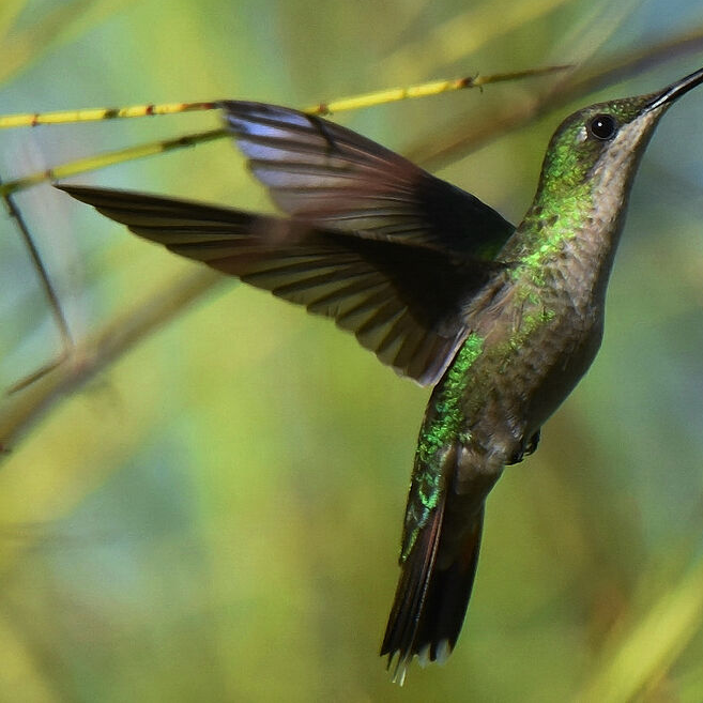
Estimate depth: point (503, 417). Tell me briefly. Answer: Close to 33.8 cm.
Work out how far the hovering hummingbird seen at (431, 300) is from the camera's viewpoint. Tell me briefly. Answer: The depth is 32.6 cm.
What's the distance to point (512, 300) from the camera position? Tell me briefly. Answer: Point (512, 300) sits about 33.1 cm away.
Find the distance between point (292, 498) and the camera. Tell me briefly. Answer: Maybe 44.8 cm.
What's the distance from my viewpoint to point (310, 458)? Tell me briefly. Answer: Roughly 45.4 cm from the viewpoint.
